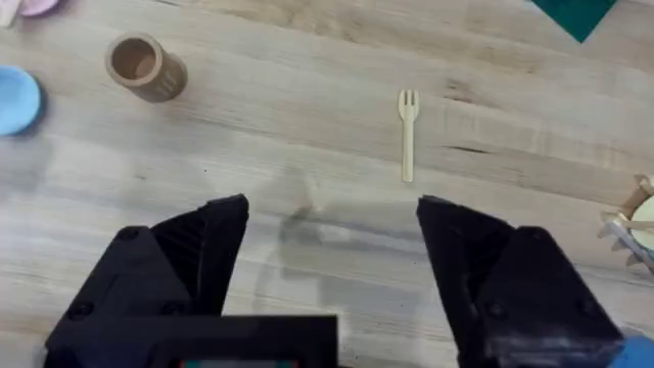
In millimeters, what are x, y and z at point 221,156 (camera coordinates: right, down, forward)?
(-128, -25, 435)

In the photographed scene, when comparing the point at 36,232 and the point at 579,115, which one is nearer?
the point at 36,232

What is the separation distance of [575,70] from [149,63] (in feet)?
1.697

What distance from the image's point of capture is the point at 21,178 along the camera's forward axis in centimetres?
41.7

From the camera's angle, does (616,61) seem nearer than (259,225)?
No

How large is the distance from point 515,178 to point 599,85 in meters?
0.167

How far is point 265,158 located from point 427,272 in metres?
0.233

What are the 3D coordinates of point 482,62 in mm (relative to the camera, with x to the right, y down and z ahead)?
(189, -145, 467)

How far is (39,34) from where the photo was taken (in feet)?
1.413

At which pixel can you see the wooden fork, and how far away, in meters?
(408, 133), 0.449 meters

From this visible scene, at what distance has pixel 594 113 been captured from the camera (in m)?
0.473

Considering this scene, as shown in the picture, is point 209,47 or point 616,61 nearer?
point 209,47

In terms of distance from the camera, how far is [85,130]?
426mm

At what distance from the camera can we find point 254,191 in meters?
0.434

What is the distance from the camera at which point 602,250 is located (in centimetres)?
45.9

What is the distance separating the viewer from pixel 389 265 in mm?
439

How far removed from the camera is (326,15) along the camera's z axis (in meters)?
0.457

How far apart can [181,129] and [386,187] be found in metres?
0.250
